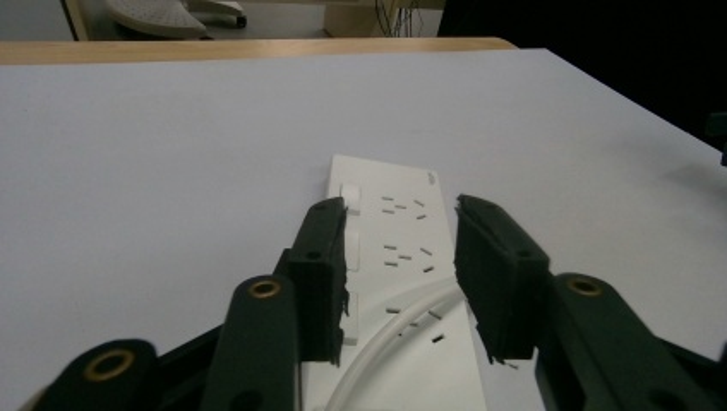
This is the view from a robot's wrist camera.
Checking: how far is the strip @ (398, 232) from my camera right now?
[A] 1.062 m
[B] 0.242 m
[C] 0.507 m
B
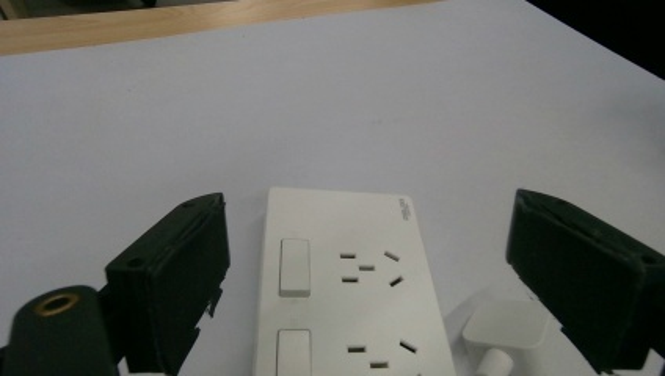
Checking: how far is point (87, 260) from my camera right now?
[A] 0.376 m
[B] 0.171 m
B
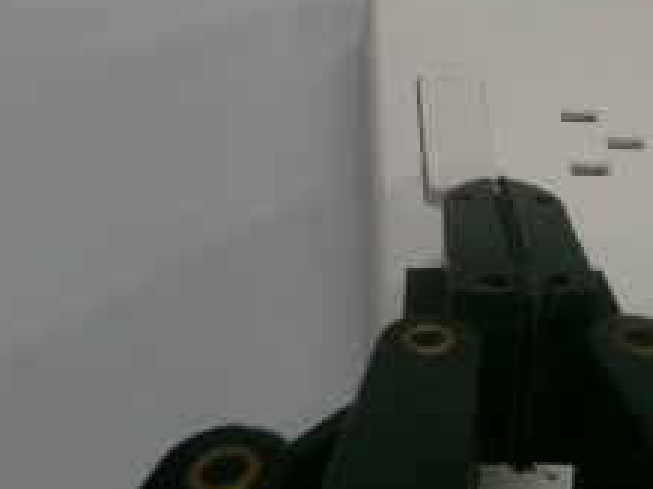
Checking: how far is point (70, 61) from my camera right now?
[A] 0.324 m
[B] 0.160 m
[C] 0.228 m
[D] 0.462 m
B
